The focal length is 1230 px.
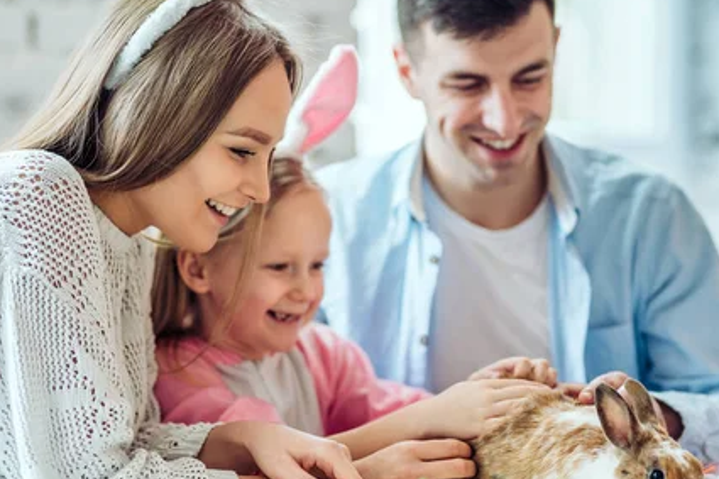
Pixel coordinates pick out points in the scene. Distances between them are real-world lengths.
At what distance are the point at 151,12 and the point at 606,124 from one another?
192cm

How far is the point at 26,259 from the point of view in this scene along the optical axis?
3.99 ft

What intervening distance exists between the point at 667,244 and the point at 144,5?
0.98 m

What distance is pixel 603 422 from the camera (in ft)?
3.78

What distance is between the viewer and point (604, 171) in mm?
2097

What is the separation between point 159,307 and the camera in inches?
67.3

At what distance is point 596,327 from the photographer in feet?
6.44

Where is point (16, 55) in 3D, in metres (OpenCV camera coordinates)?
(-0.60, -0.32, 2.17)

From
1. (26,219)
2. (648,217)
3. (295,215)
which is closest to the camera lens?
(26,219)

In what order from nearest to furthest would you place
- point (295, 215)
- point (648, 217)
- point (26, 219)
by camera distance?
point (26, 219)
point (295, 215)
point (648, 217)

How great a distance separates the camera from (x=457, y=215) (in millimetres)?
2101

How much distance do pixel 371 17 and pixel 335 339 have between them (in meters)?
1.07

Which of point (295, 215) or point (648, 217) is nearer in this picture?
point (295, 215)

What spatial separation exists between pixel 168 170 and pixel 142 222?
11 centimetres

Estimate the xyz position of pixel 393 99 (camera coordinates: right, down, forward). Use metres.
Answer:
(0.08, -0.32, 2.81)

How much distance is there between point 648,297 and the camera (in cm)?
198

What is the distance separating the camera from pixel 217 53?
4.50ft

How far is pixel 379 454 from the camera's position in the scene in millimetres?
1360

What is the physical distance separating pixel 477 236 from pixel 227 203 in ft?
2.43

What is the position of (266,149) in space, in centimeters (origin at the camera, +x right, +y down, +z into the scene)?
(-11, -10, 143)

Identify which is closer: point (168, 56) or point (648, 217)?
point (168, 56)

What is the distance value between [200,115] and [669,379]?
957mm

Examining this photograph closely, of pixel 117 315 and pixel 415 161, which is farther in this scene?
pixel 415 161
